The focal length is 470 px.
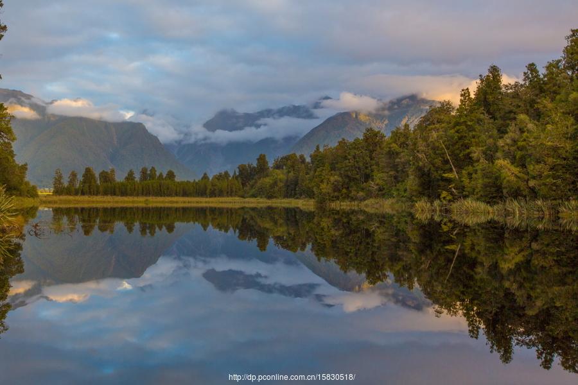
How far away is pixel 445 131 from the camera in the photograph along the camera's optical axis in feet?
221

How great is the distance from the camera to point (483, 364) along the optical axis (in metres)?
7.55

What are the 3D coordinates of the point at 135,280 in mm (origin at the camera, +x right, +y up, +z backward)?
(-4980, -2871, -15320)

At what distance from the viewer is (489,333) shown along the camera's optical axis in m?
9.18

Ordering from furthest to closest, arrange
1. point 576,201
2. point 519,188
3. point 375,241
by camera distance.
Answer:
point 519,188 → point 576,201 → point 375,241

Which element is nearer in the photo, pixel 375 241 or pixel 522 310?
pixel 522 310

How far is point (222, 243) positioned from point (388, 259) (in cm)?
1213

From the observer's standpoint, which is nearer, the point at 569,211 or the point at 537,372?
the point at 537,372

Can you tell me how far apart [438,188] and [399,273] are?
2014 inches

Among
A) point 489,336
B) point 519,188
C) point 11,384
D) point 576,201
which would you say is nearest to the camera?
point 11,384

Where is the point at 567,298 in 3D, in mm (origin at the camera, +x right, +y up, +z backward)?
(7071, -2683, -11969)

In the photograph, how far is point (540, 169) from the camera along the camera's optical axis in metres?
41.6

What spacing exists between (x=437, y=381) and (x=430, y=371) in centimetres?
40

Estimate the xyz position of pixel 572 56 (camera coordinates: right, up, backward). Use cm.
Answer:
(3024, 1455, -5025)

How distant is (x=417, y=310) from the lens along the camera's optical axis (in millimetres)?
11273

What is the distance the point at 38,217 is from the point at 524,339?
53.1 metres

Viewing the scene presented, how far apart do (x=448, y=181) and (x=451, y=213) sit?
816 centimetres

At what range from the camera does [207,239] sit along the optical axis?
31.4 m

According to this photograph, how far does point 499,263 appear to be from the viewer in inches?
703

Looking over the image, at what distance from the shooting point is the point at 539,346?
329 inches

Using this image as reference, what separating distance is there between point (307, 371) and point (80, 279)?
36.1ft

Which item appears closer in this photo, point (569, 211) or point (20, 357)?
point (20, 357)

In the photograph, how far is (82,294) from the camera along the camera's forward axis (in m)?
13.0
